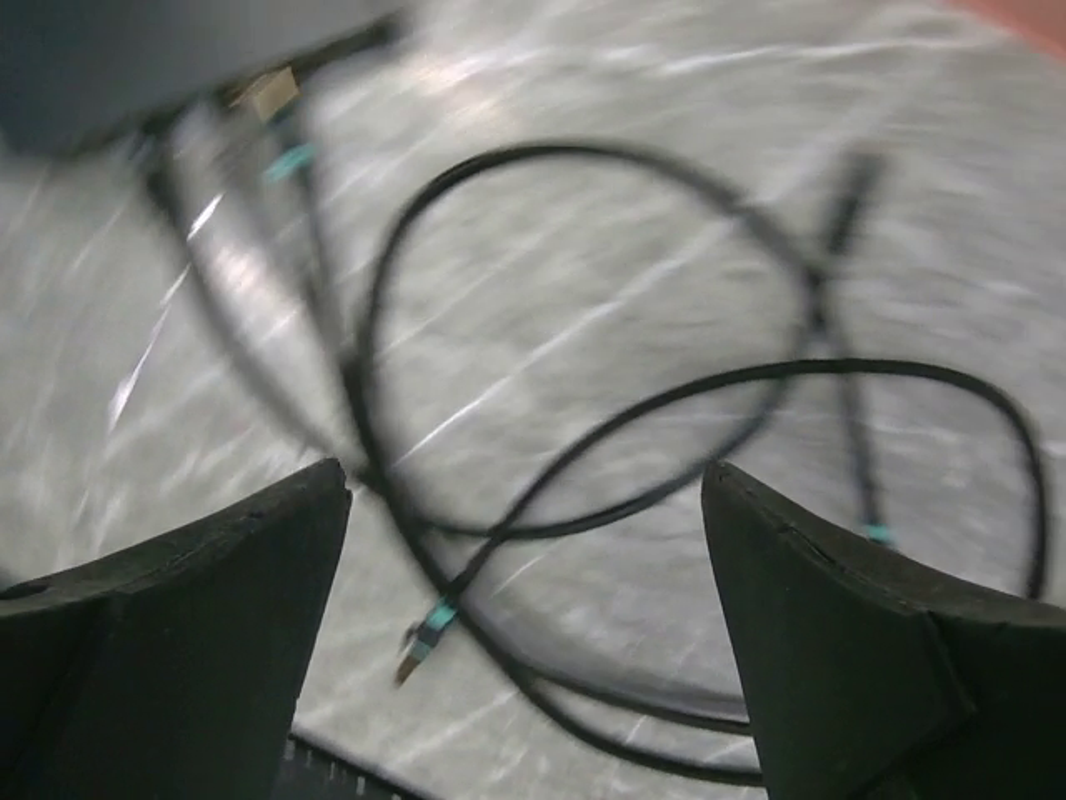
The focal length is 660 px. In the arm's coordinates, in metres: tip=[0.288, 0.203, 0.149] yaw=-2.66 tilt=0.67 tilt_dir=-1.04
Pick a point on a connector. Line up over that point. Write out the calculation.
Connector: pixel (423, 637)
Spot straight below the gripper: (549, 373)
Error right in the image ≈ -0.056 m
Error up in the image ≈ -0.121 m
Image right, in the arm's axes = (cos(yaw), sin(yaw)) = (cos(-2.66), sin(-2.66)) = (-0.886, -0.463)
Image up, in the arm's axes = (-sin(yaw), cos(yaw)) = (0.463, -0.886)
Move = error right × image right + error up × image up = -0.056 × (-0.886, -0.463) + (-0.121) × (0.463, -0.886) = (-0.006, 0.133) m
New position = tip + move = (0.288, 0.203) + (-0.006, 0.133) = (0.282, 0.336) m
Distance to move = √((-0.006)² + 0.133²) = 0.133 m
Lined up to begin with (within 0.02 m)? 0.133 ≥ 0.02, so no
